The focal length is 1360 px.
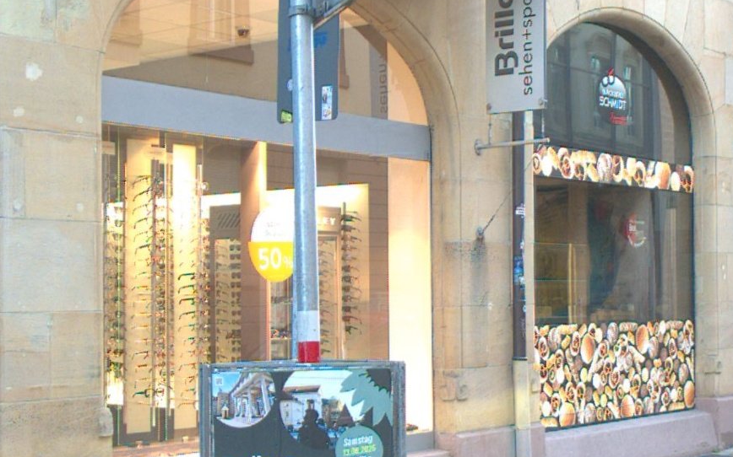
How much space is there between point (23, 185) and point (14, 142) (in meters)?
0.21

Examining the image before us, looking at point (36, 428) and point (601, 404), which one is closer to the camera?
point (36, 428)

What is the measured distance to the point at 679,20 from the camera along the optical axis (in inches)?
487

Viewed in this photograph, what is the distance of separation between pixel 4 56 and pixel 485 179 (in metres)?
4.17

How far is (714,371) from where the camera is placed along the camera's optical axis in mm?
12803

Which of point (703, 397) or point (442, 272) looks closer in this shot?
point (442, 272)

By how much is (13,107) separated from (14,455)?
164 centimetres

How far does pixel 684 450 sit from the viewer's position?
12156 mm

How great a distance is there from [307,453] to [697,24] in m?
9.10

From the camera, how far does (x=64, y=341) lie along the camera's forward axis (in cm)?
703

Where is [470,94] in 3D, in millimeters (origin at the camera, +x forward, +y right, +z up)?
(9818, 749, 915)

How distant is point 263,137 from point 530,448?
3.20 m

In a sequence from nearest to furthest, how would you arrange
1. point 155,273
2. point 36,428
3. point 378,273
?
point 36,428 → point 155,273 → point 378,273

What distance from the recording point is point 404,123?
9.60m

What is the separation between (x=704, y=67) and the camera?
12.8 metres

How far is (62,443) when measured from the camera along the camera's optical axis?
6.99 meters

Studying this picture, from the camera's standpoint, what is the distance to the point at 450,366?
31.9ft

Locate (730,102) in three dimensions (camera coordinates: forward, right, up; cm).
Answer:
(1311, 351, 116)

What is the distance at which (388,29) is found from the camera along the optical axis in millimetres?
9446

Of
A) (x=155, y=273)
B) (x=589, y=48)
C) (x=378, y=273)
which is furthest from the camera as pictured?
(x=589, y=48)

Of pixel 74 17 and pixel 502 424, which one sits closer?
pixel 74 17

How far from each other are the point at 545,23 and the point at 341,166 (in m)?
1.91

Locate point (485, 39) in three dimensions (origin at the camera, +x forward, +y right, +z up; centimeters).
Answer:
(1000, 87, 132)
